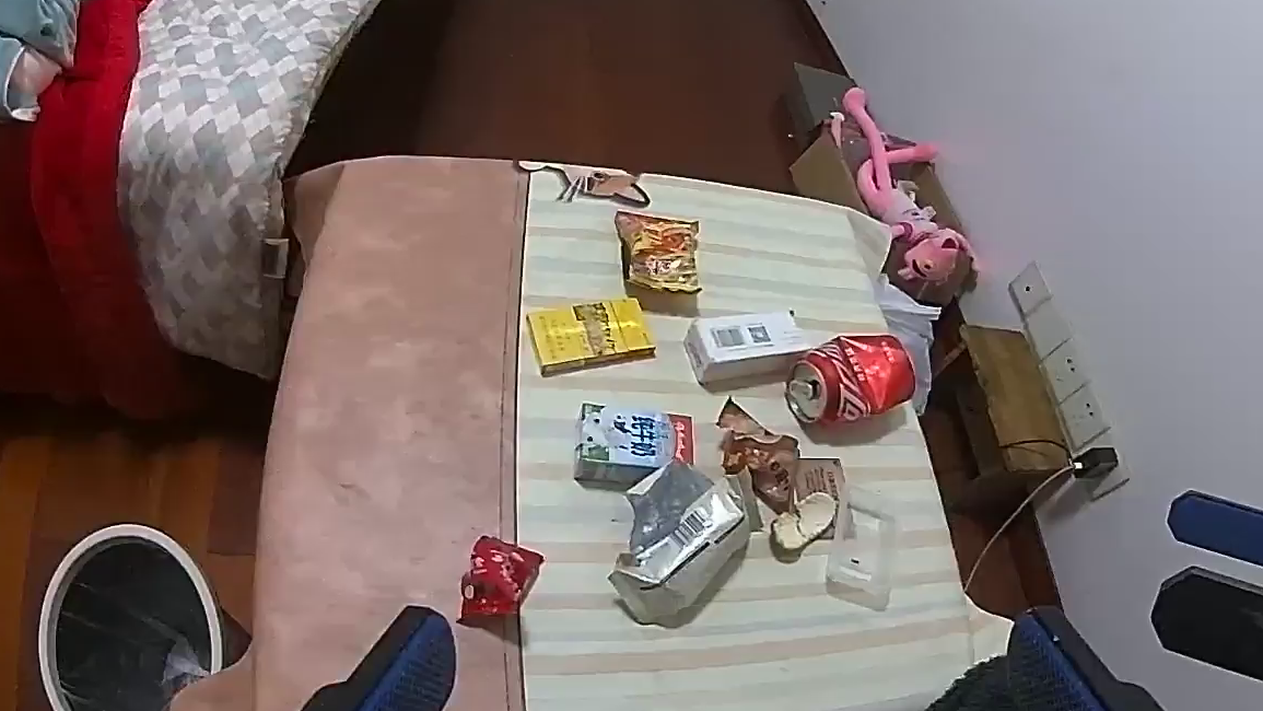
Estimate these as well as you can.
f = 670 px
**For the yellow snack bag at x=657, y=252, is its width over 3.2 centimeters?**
Yes

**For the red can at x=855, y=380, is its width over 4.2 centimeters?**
Yes

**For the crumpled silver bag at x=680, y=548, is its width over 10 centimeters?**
No

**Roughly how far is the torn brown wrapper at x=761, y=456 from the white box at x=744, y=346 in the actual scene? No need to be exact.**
10 centimeters

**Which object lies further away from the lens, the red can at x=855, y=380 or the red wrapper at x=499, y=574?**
The red can

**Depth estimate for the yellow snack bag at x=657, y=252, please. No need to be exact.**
61 centimeters

